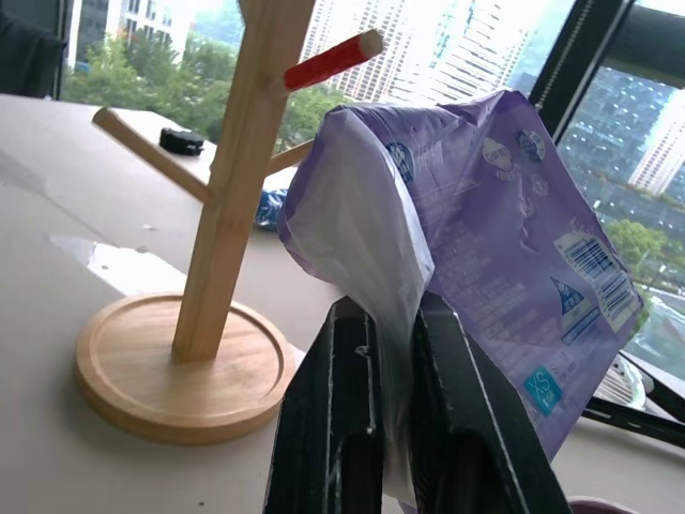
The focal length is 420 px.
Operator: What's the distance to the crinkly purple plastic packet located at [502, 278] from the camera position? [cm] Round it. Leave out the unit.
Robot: 13
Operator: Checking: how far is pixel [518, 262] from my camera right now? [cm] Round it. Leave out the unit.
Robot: 13
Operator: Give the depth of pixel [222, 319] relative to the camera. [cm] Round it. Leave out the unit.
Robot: 24
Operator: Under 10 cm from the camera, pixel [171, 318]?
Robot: No
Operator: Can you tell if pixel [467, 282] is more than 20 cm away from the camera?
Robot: No
